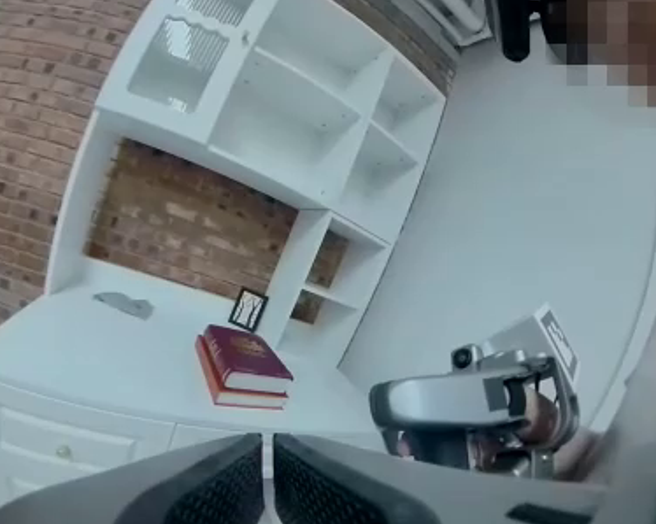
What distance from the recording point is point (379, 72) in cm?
88.3

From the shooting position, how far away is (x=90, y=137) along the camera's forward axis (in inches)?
18.75

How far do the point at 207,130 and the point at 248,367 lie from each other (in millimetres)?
589

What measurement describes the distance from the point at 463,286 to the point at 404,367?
42.4 centimetres

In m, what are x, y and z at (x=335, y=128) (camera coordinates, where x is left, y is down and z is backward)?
(-0.042, -0.496, -0.976)

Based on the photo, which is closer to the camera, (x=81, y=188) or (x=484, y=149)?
(x=81, y=188)

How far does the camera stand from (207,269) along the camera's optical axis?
3.197 ft

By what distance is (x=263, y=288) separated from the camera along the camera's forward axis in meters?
1.111

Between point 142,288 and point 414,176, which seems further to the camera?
point 414,176

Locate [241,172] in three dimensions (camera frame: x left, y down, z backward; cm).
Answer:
(25.4, -28.1, -77.7)

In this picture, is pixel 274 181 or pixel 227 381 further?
pixel 274 181

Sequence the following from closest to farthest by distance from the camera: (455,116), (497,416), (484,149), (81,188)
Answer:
(497,416) < (81,188) < (484,149) < (455,116)

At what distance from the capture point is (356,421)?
638 millimetres

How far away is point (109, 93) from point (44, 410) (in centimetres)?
71.6

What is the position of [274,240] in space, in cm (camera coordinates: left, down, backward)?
(21.9, -9.1, -109.9)

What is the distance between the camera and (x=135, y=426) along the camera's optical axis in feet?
1.036

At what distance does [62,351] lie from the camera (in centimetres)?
32.9

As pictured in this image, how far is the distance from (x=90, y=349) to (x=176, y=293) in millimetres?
478

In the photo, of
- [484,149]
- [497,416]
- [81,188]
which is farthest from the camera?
[484,149]

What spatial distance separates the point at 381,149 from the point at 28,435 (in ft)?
4.263

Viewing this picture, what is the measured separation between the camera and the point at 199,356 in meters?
0.581

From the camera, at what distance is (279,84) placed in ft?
2.626

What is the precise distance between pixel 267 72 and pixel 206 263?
70.8 cm
